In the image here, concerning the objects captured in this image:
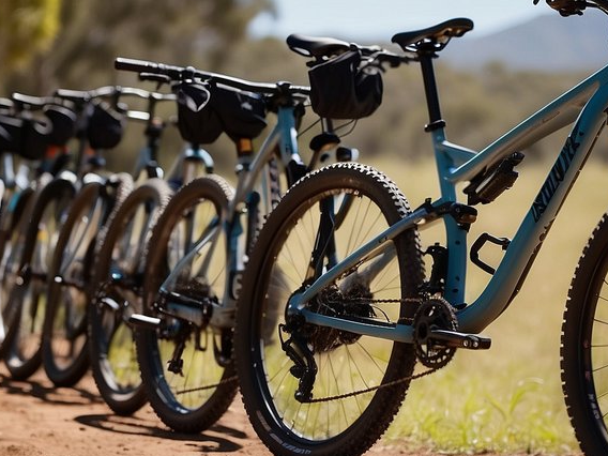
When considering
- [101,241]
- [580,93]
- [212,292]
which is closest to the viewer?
[580,93]

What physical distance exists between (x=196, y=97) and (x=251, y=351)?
1.38 metres

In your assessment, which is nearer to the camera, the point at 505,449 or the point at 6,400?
the point at 505,449

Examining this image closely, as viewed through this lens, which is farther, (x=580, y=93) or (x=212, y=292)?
(x=212, y=292)

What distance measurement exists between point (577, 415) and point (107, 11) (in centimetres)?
3404

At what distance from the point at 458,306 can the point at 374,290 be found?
1.47 ft

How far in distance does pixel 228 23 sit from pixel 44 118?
30618mm

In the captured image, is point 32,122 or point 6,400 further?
point 32,122

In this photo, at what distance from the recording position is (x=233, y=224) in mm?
5756

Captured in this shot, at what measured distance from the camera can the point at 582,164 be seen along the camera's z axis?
13.8 feet

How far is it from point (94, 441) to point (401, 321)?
162 centimetres

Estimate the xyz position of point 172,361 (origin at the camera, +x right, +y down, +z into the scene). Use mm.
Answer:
(-579, 588, 5865)

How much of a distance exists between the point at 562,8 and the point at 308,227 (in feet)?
4.51

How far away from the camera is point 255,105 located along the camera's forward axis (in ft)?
19.3

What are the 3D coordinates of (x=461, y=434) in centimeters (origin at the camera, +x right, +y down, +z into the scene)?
(68, 88, 570)

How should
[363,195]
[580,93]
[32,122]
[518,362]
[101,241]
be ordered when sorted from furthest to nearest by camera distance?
[518,362], [32,122], [101,241], [363,195], [580,93]

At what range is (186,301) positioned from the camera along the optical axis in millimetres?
5834

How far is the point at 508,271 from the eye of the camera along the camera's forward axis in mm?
4259

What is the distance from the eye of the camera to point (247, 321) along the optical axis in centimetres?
524

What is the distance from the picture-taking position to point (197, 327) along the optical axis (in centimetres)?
585

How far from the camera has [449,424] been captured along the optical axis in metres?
6.05

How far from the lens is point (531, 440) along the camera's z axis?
5610 mm

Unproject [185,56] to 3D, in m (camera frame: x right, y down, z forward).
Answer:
(-3.46, -5.03, 38.74)
